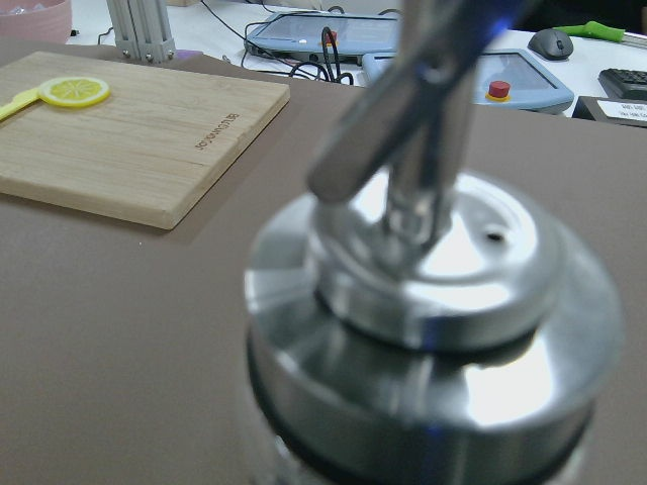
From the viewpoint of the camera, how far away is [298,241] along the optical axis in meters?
0.182

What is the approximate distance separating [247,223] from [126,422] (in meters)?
0.158

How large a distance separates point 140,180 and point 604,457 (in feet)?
1.093

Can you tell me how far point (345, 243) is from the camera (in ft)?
0.498

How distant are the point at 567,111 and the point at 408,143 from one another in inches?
27.43

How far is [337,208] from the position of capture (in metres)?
0.158

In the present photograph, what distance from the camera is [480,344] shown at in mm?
138

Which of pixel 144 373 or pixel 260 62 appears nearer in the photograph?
pixel 144 373

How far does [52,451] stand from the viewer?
0.210m

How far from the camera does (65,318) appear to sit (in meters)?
0.268

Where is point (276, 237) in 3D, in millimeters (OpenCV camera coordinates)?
(-19, -1, 189)

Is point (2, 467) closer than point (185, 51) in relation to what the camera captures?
Yes

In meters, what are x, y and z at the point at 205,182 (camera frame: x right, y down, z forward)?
(-0.092, -0.045, 0.362)

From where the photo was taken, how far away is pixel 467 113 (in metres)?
0.128

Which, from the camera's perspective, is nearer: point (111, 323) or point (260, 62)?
point (111, 323)

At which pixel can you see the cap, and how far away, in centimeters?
(434,294), 13.7 centimeters

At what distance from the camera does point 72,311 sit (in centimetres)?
27.3

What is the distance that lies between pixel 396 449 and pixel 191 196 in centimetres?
25.6
